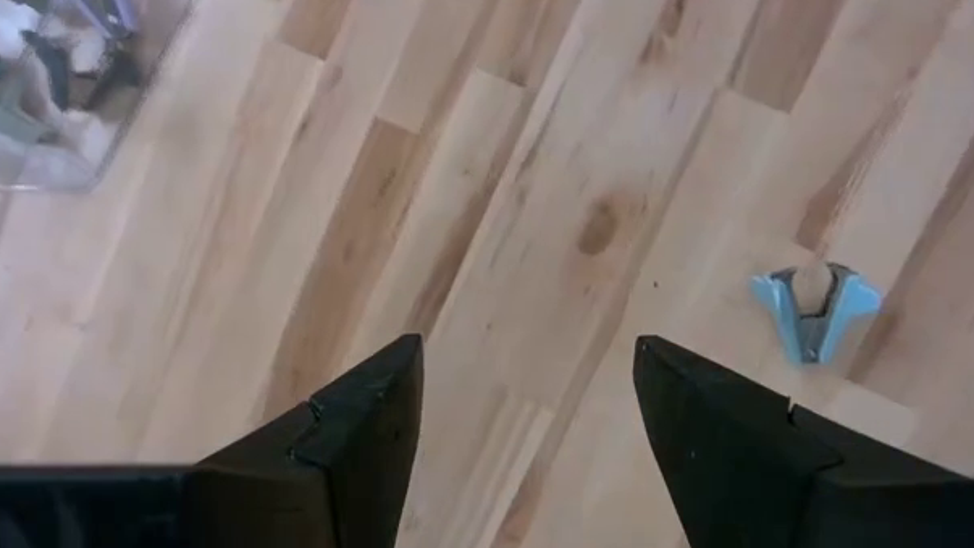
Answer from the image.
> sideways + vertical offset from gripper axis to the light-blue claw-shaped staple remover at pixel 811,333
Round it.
Right: 17 centimeters / down: 7 centimeters
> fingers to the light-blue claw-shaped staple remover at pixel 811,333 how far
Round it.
About 24 centimeters
